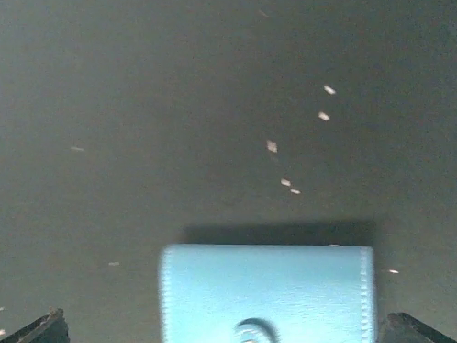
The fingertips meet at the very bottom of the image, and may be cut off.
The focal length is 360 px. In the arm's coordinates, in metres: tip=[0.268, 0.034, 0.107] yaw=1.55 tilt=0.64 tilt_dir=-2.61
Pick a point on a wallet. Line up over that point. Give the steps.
Wallet: at (271, 324)
Where the gripper would land: (286, 290)
Gap right in the image ≈ -0.008 m
Gap up in the image ≈ -0.016 m
Image right, in the arm's axes = (cos(yaw), sin(yaw)) = (cos(1.55), sin(1.55)) = (0.021, 1.000)
Image up, in the arm's axes = (-sin(yaw), cos(yaw)) = (-1.000, 0.021)
Move = gap right × image right + gap up × image up = -0.008 × (0.021, 1.000) + (-0.016) × (-1.000, 0.021) = (0.016, -0.008) m
Target = tip + move = (0.268, 0.034) + (0.016, -0.008) = (0.284, 0.026) m
Length of the move = √(0.016² + (-0.008)²) = 0.018 m
Lined up already (within 0.02 m)? 0.018 < 0.02, so yes
